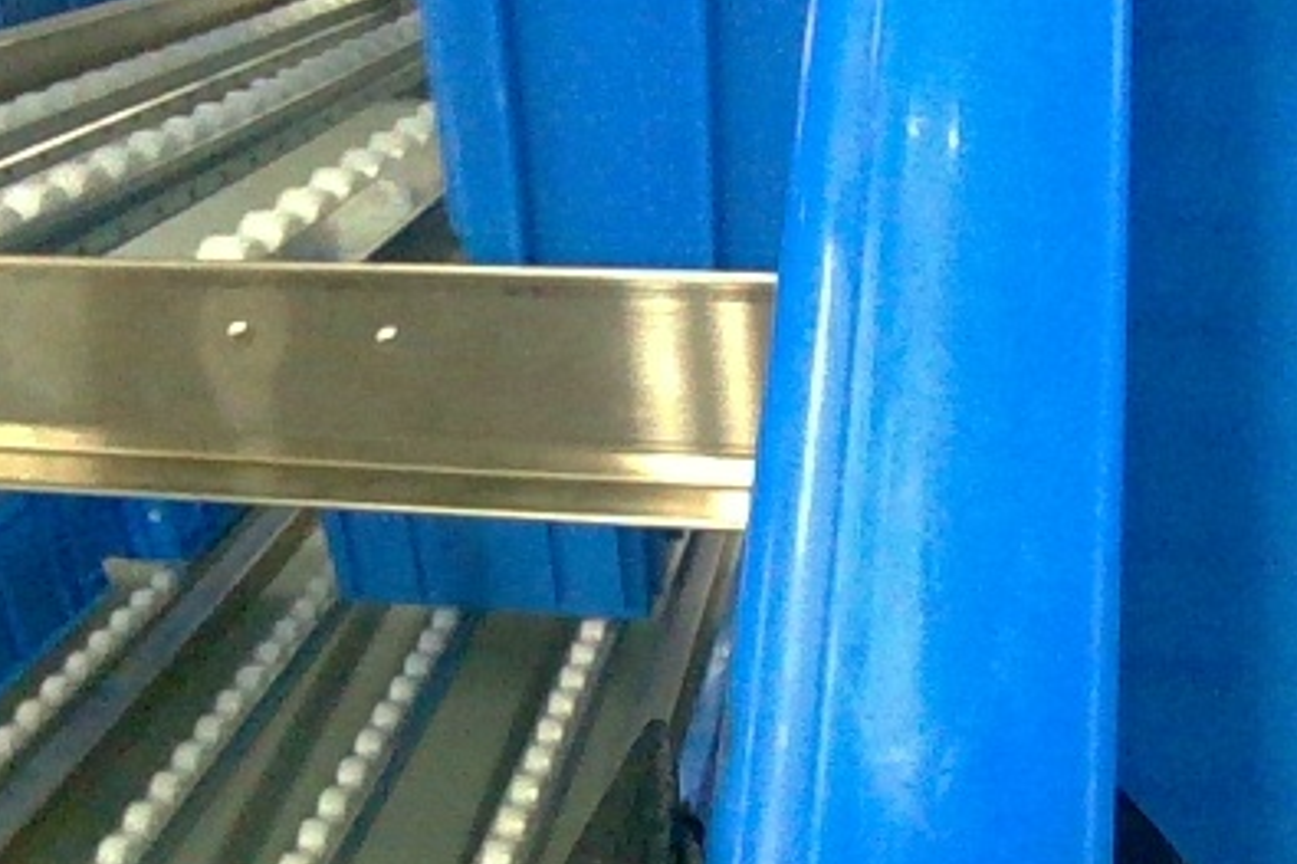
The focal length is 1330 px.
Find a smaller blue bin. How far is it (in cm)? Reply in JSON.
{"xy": [520, 566], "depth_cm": 125.8}
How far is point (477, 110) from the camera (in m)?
0.47
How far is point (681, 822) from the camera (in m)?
0.09
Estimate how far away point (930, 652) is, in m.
0.07
